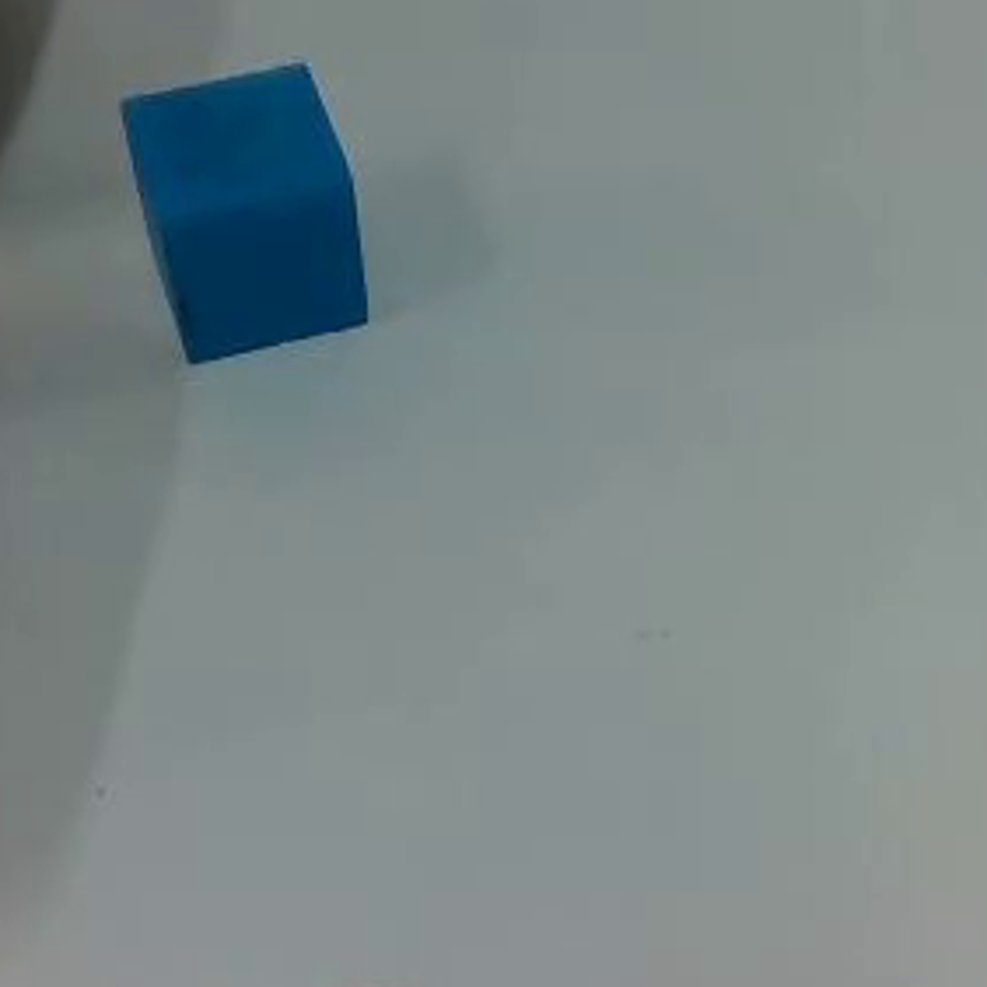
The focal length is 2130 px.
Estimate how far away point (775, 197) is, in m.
0.583
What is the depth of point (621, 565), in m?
0.500
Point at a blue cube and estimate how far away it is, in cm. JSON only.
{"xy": [246, 211], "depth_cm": 51.4}
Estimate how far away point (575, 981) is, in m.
0.430
